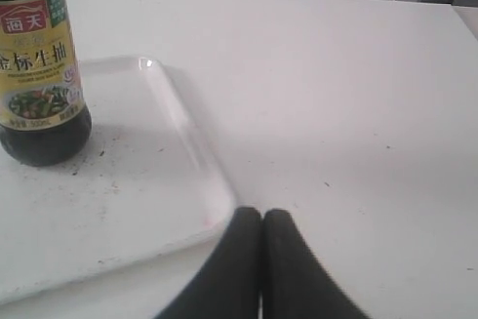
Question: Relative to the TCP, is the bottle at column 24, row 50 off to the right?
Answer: no

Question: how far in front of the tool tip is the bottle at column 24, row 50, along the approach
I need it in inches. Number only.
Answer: 8.5

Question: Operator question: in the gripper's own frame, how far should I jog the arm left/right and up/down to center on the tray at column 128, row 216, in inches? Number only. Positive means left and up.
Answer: (3.6, -4.4)

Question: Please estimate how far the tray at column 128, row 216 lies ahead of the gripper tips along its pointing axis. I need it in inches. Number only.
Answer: 7.6

